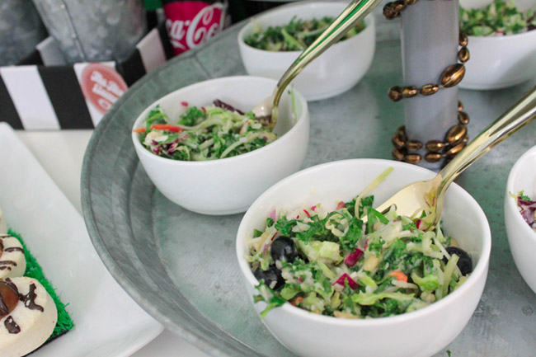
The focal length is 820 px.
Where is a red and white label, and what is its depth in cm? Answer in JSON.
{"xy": [101, 86], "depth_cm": 71.3}
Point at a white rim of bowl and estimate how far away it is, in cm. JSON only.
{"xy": [387, 319], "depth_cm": 38.2}
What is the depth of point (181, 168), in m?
0.506
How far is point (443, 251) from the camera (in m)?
0.428
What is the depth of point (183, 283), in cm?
49.5
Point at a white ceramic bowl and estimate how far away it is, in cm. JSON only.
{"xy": [234, 170], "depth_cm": 50.3}
